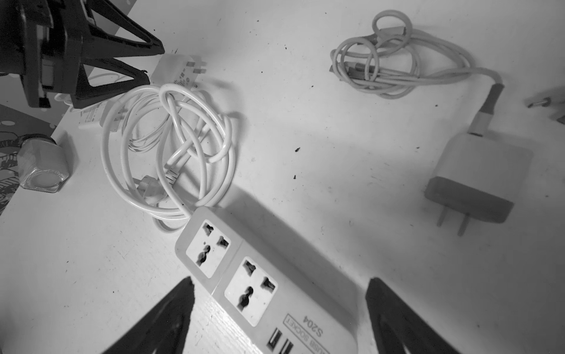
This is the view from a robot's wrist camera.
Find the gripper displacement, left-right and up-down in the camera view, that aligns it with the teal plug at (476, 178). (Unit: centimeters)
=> 12.5 cm right and 2.9 cm up
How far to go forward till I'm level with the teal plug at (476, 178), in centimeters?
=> 5.1 cm
